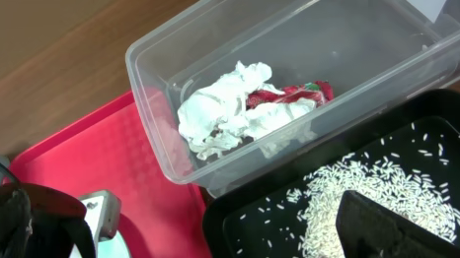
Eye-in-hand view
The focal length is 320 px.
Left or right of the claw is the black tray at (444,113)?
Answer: Right.
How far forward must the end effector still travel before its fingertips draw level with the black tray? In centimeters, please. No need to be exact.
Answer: 20 cm.
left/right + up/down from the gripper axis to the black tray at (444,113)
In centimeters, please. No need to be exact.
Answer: Right: 25 cm, then down: 8 cm.
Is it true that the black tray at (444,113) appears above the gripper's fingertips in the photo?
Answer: Yes.
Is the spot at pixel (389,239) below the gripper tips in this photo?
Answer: Yes.
